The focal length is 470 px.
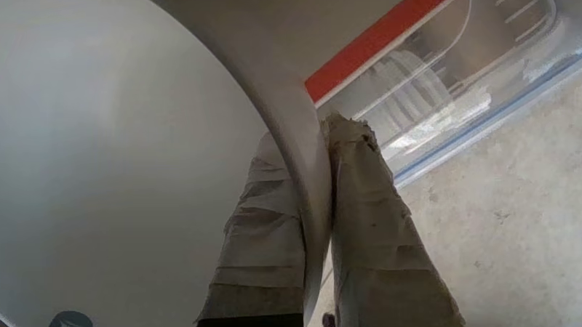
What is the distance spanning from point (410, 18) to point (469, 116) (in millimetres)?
217

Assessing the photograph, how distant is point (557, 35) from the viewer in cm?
33.2

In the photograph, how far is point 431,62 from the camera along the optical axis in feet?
1.257

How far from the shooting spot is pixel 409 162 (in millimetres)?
388

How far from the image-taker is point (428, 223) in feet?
2.330

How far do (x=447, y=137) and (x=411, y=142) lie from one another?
3.0 cm

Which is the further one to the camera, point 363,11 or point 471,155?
point 471,155

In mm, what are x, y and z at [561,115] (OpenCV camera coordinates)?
(341, -61, 601)

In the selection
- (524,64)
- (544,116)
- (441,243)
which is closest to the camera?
(524,64)

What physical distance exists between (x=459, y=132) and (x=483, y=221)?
36.0cm

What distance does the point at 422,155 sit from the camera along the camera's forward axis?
379 millimetres

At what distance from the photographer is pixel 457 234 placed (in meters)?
0.696

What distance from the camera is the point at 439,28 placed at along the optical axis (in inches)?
15.08

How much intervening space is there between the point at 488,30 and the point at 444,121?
0.076 m

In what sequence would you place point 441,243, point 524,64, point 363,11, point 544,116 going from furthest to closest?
point 441,243, point 544,116, point 524,64, point 363,11

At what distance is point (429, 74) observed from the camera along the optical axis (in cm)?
38.4

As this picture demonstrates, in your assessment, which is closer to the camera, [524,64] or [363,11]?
[363,11]

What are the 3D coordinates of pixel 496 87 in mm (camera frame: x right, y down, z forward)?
(152, -57, 352)

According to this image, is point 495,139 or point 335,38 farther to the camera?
point 495,139

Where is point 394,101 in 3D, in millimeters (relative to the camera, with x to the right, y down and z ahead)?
(86, -52, 395)

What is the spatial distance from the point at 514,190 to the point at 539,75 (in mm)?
357

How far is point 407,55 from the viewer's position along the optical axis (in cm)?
39.1

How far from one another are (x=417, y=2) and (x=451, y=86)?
233mm
